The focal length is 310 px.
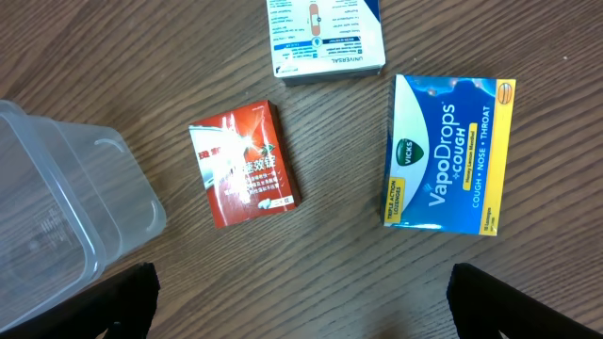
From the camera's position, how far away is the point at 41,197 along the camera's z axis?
12.04 inches

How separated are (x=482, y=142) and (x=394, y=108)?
0.216 feet

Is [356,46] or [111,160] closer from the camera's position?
[356,46]

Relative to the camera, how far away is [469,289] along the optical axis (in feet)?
0.271

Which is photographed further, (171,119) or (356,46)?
(171,119)

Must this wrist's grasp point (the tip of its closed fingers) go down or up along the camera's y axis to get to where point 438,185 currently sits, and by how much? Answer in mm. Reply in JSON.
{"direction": "up", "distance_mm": 23}

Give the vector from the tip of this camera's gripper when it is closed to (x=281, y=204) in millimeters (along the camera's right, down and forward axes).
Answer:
(-13, -7, 141)

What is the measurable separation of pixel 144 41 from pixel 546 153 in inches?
13.74

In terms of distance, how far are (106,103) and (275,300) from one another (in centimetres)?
24.3

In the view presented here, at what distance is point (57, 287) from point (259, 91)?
0.955 ft

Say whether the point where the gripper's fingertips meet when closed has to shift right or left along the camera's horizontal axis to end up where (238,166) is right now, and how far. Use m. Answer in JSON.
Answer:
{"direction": "left", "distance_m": 0.046}

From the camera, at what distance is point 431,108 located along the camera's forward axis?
0.217m

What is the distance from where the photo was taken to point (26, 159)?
30.5cm

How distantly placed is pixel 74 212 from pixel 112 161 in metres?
0.076

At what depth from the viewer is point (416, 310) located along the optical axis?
258 millimetres

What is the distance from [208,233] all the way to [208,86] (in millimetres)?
133

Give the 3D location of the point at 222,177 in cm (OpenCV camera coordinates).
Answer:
(-6.0, 0.7, 24.1)

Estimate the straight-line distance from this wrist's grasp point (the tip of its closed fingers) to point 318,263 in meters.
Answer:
0.181

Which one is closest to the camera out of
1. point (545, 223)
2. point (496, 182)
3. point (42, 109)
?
point (496, 182)

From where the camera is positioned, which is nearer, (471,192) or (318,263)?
(471,192)

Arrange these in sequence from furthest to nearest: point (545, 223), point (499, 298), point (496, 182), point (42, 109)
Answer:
point (42, 109)
point (545, 223)
point (496, 182)
point (499, 298)

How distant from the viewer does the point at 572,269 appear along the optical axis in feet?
0.775

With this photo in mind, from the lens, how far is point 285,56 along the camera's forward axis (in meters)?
0.220

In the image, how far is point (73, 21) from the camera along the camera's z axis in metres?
0.285

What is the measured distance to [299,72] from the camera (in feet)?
0.720

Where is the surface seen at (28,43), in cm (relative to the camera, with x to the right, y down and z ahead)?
(-26.3, -12.1, 29.5)

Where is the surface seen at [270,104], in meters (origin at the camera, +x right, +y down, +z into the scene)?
(-0.022, -0.050, 0.240)
